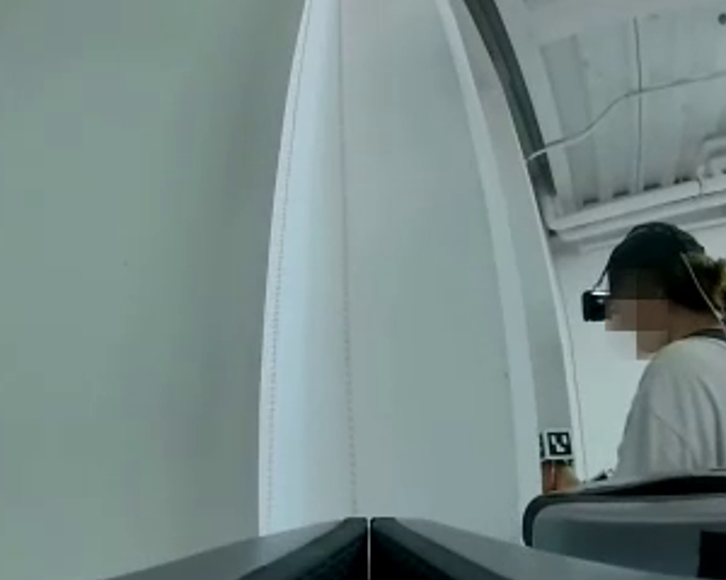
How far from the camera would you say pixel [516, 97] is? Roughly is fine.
The z-distance from the camera to pixel [516, 97] is 150 centimeters.
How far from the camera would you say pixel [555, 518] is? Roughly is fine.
The z-distance from the camera to pixel [555, 518] is 10 centimeters.
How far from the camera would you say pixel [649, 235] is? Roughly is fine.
The z-distance from the camera to pixel [649, 235] is 55 centimeters.
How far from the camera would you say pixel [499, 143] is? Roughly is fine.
The z-distance from the camera to pixel [499, 143] is 120 centimeters.
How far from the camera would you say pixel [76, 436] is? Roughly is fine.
The z-distance from the camera to pixel [76, 436] is 15 centimeters.
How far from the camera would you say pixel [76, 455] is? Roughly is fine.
The z-distance from the camera to pixel [76, 455] is 15 centimeters.
